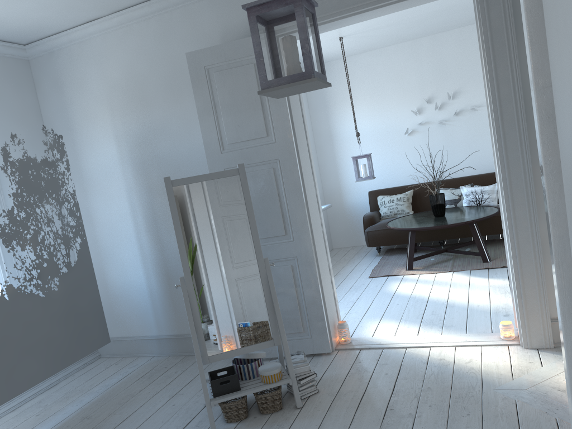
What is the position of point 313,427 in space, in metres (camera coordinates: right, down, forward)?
(0.15, 1.12, 2.72)

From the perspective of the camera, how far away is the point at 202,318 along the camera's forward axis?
2964 millimetres

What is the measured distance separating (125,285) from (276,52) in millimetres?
3155

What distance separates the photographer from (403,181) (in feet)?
23.8

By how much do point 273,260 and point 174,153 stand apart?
3.91ft

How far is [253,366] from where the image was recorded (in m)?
3.07

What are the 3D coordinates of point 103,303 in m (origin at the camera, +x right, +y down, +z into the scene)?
(-1.66, 0.73, 4.50)

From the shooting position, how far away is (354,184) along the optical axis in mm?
7521

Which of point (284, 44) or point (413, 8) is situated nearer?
point (284, 44)

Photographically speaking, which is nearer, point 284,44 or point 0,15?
point 284,44

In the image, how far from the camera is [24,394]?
3.86 meters

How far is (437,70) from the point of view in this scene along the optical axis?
269 inches

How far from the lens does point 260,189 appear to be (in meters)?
3.58

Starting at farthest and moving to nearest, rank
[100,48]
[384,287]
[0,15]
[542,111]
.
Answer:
[384,287], [100,48], [0,15], [542,111]

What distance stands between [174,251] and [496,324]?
2585 mm

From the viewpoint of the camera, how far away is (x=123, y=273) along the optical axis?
4.35 m

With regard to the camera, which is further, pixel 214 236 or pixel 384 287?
pixel 384 287

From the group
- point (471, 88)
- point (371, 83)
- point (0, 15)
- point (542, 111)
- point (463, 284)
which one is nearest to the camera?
point (542, 111)

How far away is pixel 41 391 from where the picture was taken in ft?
13.0

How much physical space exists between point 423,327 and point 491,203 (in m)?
3.07

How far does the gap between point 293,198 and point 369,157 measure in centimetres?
279

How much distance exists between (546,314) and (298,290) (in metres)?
1.64

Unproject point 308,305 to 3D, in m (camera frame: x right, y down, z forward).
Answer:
(0.17, 0.60, 3.64)
